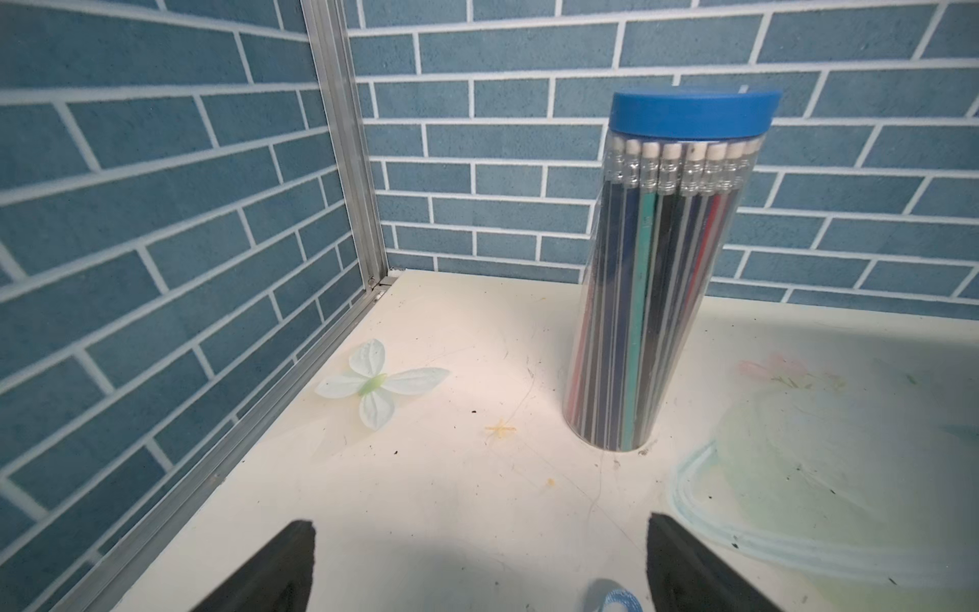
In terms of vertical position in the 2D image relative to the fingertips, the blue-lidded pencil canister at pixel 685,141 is further up.
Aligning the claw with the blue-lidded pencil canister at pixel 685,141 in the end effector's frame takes 8.5 cm right and 8.8 cm up.
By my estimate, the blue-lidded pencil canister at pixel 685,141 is 14.1 cm from the camera.
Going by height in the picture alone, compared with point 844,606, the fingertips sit higher.
